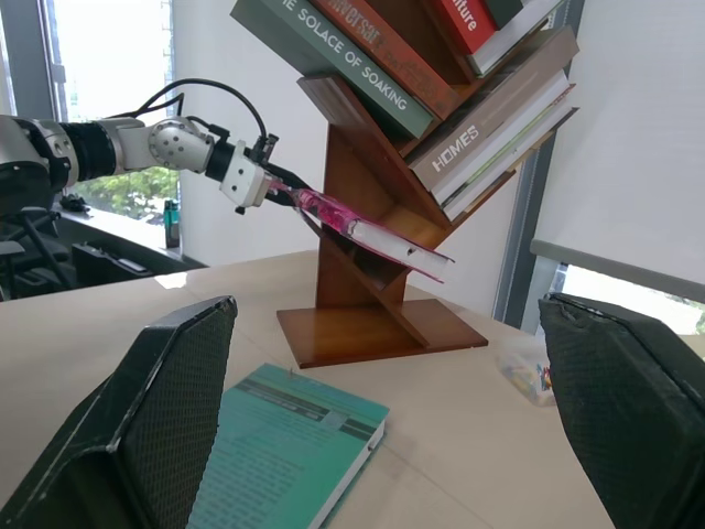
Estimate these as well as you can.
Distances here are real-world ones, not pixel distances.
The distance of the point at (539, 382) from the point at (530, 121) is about 329 mm.
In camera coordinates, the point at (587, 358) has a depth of 80 mm.
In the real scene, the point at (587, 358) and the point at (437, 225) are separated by 551 mm, point to point.
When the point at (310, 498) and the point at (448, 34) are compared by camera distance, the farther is the point at (448, 34).
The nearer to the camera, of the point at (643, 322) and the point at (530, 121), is the point at (643, 322).
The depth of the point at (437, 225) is 620 mm.
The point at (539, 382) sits 525 mm from the camera.
